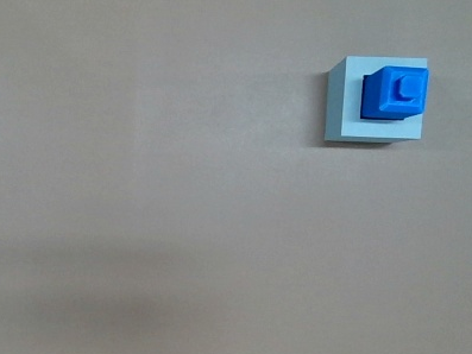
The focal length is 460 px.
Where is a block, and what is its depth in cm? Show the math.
Location: (344, 122)
Edges: (374, 141), (378, 57)
Apparent span = √((378 − 374)² + (141 − 57)²) = 84 px
True span ≈ 9.5 cm
Depth = focal length × true span ÷ apparent span = 460 × 9.5 ÷ 84 = 52.0 cm
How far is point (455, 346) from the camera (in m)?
0.62
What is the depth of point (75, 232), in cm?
63.7
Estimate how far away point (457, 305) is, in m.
0.62
